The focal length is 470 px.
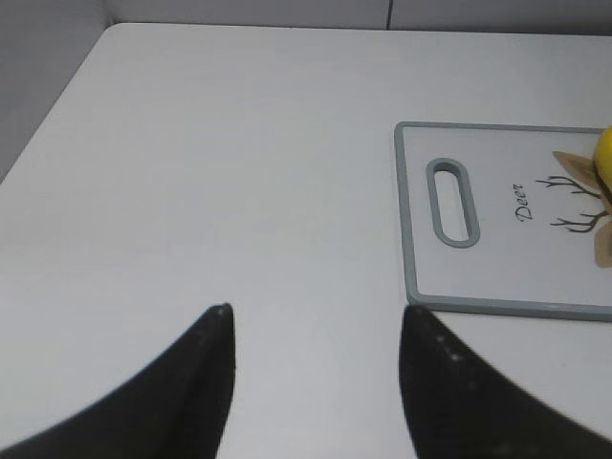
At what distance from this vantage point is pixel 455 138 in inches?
19.59

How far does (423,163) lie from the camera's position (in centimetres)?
47.5

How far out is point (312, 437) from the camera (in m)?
0.315

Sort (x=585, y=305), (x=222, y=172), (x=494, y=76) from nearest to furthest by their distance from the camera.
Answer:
(x=585, y=305), (x=222, y=172), (x=494, y=76)

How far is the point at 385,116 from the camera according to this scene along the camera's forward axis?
534 millimetres

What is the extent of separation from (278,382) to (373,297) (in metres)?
0.101

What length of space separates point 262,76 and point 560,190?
35.9 centimetres

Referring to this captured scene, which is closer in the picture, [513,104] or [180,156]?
[180,156]

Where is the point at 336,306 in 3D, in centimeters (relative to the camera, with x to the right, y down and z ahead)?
(2.2, 7.4, 37.8)

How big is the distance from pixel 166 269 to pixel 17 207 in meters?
0.170

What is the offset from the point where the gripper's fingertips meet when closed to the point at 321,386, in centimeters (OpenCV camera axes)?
(0.7, 9.0, 21.6)

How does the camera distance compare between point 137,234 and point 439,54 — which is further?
point 439,54

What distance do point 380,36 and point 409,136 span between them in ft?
0.705

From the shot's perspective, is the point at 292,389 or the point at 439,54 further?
the point at 439,54

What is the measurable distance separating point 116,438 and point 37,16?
0.572 m

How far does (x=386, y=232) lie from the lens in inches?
16.76

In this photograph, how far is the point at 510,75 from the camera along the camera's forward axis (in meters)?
0.582

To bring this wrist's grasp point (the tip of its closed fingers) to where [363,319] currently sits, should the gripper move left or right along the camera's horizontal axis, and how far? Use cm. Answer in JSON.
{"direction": "right", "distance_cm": 4.1}

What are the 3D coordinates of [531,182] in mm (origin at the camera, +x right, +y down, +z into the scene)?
(214, -31, 455)

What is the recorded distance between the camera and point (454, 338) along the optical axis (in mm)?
100

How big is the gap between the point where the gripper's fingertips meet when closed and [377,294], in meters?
0.272

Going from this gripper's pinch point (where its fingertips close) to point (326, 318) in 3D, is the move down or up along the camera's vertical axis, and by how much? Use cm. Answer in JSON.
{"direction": "down", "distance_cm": 5.0}

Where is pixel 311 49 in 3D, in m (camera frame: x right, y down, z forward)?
(0.004, -0.220, 0.626)

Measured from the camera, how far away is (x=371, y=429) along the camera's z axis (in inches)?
12.53

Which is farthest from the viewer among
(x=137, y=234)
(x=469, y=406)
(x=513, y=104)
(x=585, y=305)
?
(x=513, y=104)

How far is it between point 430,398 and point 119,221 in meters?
0.398

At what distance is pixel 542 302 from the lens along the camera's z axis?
0.372 meters
